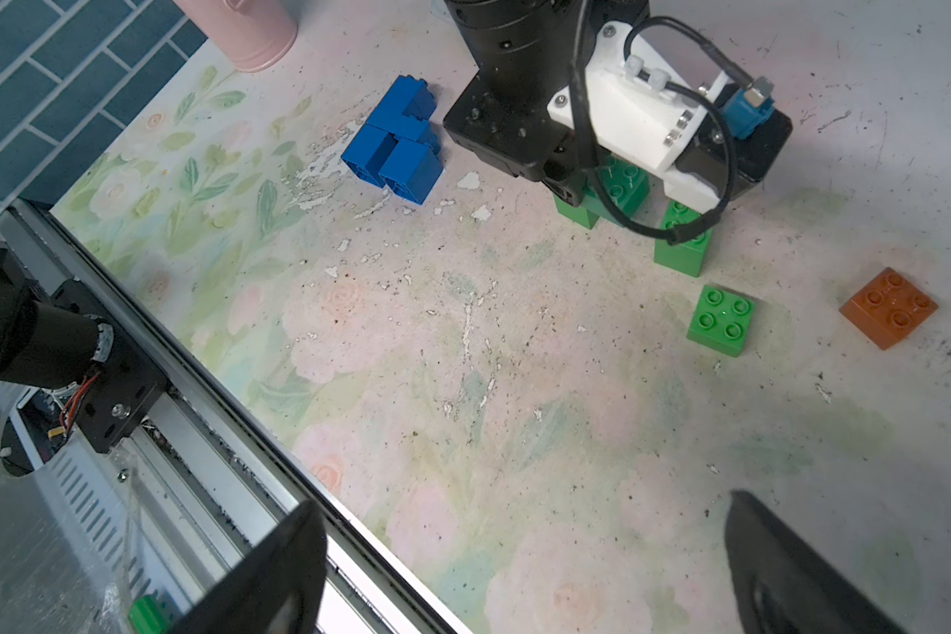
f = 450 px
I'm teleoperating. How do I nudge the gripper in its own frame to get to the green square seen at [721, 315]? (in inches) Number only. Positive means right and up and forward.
(5.0, -2.6, 6.8)
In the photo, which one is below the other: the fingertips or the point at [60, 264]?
the fingertips
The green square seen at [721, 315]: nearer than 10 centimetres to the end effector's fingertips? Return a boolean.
false
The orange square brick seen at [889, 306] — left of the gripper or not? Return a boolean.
false
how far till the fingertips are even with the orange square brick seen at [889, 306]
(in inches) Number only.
6.2
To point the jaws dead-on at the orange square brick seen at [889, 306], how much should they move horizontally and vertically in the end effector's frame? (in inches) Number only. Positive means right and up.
(8.4, -2.0)
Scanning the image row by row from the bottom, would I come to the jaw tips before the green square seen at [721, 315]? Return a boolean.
true
